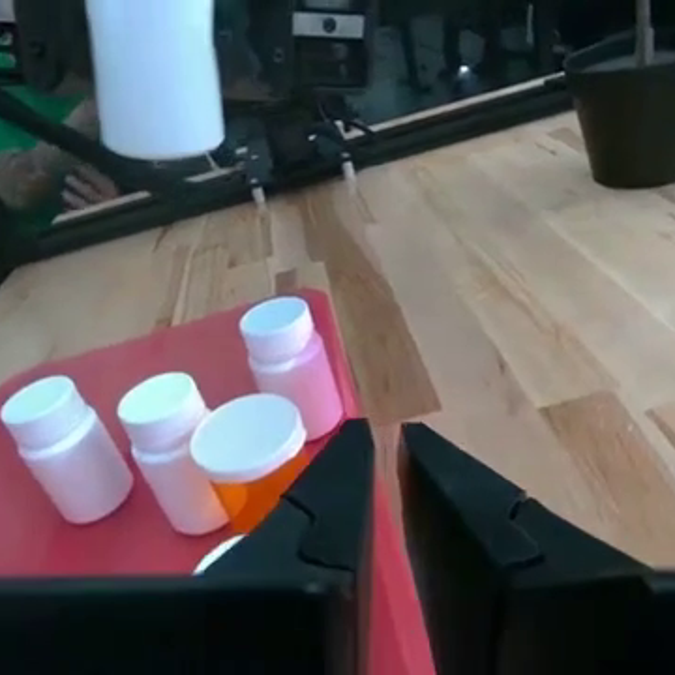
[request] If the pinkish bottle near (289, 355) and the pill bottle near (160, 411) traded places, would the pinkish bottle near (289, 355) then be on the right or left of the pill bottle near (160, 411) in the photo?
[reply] Left
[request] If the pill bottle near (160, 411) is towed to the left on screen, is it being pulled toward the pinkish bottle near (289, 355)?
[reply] No
